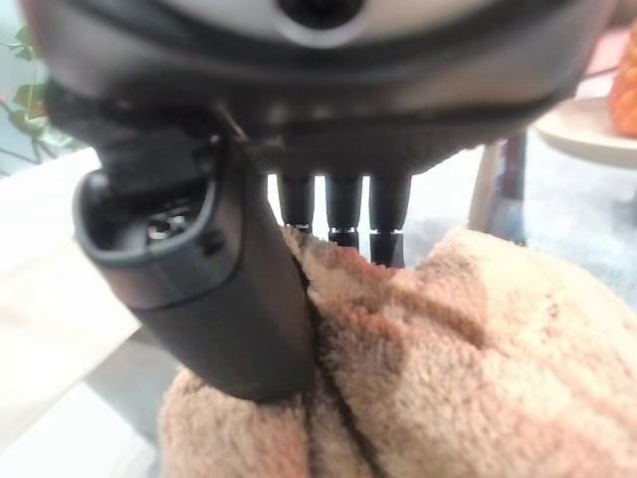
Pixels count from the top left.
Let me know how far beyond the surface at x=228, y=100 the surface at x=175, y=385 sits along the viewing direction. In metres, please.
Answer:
0.030 m
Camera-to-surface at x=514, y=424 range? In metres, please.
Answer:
0.062 m
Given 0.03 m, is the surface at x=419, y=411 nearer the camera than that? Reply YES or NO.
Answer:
NO
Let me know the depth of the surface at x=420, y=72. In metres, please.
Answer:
0.045 m
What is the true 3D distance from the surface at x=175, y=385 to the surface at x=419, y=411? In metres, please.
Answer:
0.062 m
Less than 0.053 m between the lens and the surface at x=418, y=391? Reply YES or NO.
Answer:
NO
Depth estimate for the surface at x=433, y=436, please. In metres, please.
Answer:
0.066 m
